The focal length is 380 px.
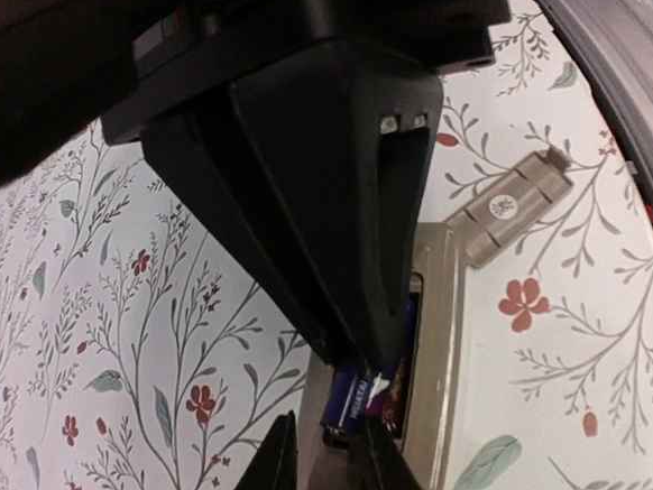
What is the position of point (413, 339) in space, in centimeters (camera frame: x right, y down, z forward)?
(2.6, 2.8, 11.1)

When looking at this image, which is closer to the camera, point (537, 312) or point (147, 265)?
point (537, 312)

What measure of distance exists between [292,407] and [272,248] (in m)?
0.08

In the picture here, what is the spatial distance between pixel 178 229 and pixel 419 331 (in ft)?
0.45

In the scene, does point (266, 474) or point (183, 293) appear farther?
point (183, 293)

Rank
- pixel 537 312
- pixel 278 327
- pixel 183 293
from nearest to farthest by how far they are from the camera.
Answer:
pixel 537 312, pixel 278 327, pixel 183 293

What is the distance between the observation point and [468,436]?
4.28 inches

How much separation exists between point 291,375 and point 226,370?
0.097 feet

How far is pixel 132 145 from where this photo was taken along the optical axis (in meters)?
0.25

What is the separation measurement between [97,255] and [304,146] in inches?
8.11

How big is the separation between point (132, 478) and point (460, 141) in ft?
0.70

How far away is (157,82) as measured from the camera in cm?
6.7

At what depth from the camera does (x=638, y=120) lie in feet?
0.44

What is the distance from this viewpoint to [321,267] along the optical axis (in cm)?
7.6

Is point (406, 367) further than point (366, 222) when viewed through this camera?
Yes

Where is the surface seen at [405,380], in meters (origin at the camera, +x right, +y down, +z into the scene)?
(0.023, 0.039, 0.104)

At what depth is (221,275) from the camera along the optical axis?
6.68 inches

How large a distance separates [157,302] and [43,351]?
10.8 centimetres

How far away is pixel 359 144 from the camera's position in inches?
2.39

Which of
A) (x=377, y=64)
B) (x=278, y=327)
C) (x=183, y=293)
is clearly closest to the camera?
(x=377, y=64)

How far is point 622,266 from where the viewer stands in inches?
4.41

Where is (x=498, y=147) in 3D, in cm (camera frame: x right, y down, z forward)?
(7.5, -4.2, 15.1)

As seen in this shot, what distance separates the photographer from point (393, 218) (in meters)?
0.10
